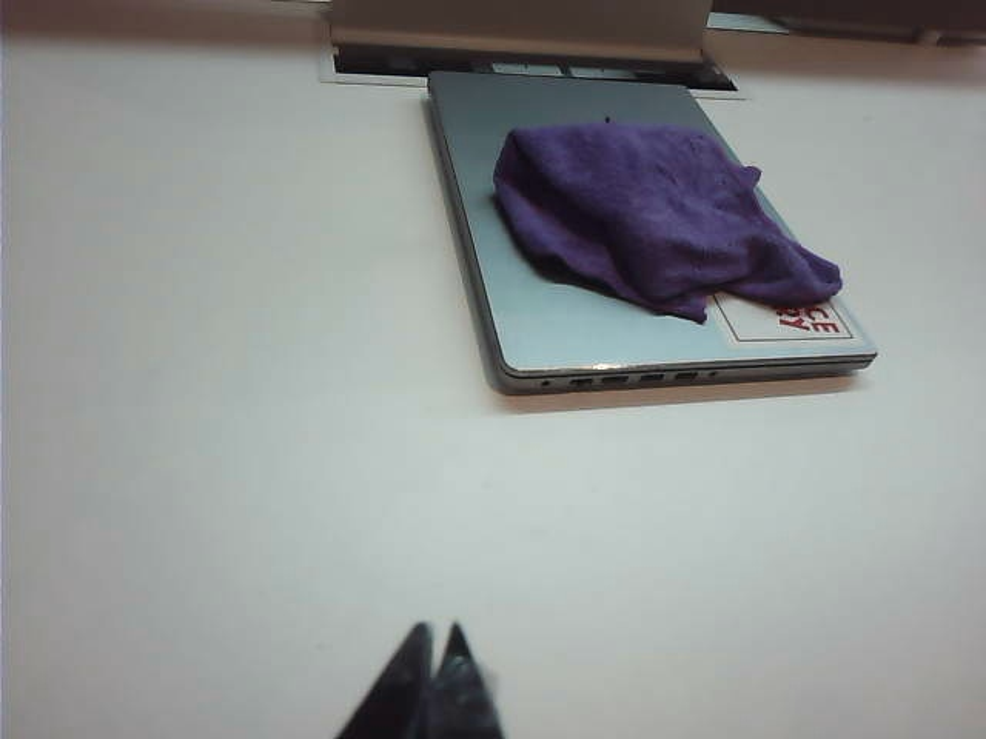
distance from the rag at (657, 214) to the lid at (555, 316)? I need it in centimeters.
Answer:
8.8 centimeters
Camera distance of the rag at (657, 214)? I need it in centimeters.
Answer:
41.2 centimeters
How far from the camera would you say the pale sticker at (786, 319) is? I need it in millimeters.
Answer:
423 millimeters
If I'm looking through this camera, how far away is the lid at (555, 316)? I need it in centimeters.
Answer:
39.5 centimeters
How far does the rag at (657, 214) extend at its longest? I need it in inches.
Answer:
8.8 inches
